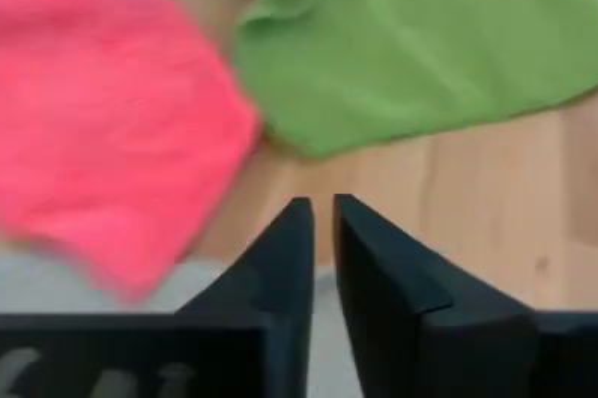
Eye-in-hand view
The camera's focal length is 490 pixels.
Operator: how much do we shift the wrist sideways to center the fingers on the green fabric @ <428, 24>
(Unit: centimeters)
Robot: right: 10.9 centimeters
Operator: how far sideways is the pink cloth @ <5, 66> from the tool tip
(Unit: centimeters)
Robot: left: 17.0 centimeters
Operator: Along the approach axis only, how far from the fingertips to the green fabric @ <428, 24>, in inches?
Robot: 11.4 inches
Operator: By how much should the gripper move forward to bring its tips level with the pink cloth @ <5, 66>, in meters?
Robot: 0.184 meters
